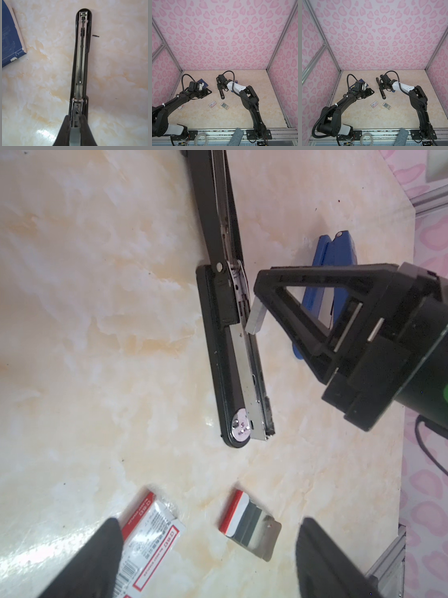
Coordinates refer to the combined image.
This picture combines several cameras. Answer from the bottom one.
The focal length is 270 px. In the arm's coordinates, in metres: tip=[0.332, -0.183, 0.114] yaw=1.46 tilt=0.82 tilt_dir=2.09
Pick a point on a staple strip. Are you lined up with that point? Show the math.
Staple strip: at (254, 317)
Spot straight below the gripper: (95, 460)
Offset right in the picture ≈ 0.106 m
Offset up in the picture ≈ 0.091 m
Picture right, in the arm's axes = (cos(yaw), sin(yaw)) = (cos(1.46), sin(1.46)) = (0.111, 0.994)
Picture up, in the arm's axes = (-sin(yaw), cos(yaw)) = (-0.994, 0.111)
Move = offset right × picture right + offset up × picture up = 0.106 × (0.111, 0.994) + 0.091 × (-0.994, 0.111) = (-0.079, 0.115) m
New position = tip + move = (0.332, -0.183) + (-0.079, 0.115) = (0.253, -0.068) m
Distance to move = √((-0.079)² + 0.115²) = 0.140 m
Lined up (within 0.02 m)? 0.140 ≥ 0.02, so no
